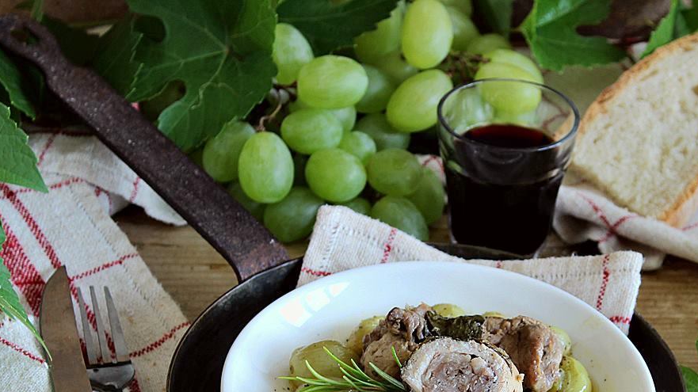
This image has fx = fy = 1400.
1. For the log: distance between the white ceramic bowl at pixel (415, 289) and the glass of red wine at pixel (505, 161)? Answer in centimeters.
About 10.7 cm apart.
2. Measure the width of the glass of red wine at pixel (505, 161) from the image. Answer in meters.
I'd put it at 0.072 m.
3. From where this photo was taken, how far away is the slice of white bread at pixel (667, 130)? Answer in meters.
Somewhere near 0.893 m.
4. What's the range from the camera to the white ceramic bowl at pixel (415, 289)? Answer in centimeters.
Approximately 70.5 cm.
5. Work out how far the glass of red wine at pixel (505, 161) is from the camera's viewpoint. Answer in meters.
About 0.770 m from the camera.
